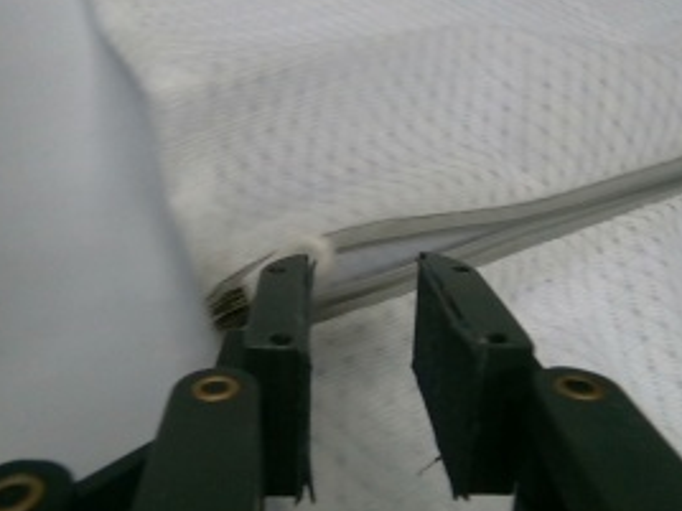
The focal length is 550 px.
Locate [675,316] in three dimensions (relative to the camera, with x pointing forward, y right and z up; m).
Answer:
(0.153, 0.090, -0.017)

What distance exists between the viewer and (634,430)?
0.064 metres

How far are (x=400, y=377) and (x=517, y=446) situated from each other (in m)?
0.037

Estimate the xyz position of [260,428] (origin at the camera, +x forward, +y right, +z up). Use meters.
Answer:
(0.069, -0.010, -0.022)

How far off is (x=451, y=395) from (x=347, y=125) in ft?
0.294

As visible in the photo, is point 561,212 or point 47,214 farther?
point 561,212

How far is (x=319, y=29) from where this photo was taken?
0.207 m

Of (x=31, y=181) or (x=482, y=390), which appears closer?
(x=482, y=390)

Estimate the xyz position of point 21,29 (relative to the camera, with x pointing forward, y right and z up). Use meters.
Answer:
(0.185, -0.110, 0.078)

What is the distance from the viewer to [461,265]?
0.099m

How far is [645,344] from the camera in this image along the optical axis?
14.7 cm

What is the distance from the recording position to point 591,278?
0.156 m

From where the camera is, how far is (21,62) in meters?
0.175

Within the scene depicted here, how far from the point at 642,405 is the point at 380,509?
0.071m

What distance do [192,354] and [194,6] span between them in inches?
5.64

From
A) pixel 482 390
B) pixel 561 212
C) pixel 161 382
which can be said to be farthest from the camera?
pixel 561 212

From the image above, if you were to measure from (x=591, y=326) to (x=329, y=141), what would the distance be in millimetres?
85

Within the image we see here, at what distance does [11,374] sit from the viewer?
0.381ft

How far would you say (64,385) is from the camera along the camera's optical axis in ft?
0.383

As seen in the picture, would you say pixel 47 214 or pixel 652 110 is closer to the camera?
pixel 47 214

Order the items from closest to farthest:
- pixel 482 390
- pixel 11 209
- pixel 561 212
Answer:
1. pixel 482 390
2. pixel 11 209
3. pixel 561 212

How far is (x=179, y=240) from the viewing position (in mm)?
137

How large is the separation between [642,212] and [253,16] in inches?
5.89
